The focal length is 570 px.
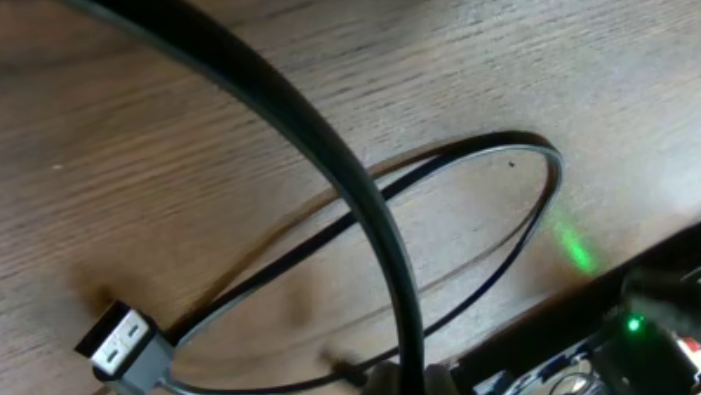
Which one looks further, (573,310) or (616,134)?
(573,310)

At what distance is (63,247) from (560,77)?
10.9cm

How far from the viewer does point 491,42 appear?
108 millimetres

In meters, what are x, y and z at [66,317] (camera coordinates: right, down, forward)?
(-0.055, 0.024, 0.119)

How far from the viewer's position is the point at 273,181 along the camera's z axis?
0.371 feet

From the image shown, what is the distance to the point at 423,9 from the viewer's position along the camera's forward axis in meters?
0.093

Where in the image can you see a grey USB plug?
[124, 348]

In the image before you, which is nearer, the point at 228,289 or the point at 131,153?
the point at 131,153

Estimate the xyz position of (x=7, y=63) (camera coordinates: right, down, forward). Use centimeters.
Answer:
(-3.9, -1.6, 7.1)

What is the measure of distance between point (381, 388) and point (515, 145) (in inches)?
3.39

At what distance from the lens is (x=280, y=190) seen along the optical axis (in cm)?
11.7

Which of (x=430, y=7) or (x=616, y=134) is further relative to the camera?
(x=616, y=134)

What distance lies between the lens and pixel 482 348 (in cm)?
37.1

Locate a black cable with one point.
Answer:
(322, 160)

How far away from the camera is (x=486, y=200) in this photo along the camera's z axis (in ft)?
0.561

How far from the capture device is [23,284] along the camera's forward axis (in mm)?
105

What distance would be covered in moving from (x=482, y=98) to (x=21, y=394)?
0.122 metres

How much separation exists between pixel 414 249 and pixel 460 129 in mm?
57

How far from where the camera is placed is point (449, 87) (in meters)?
0.114
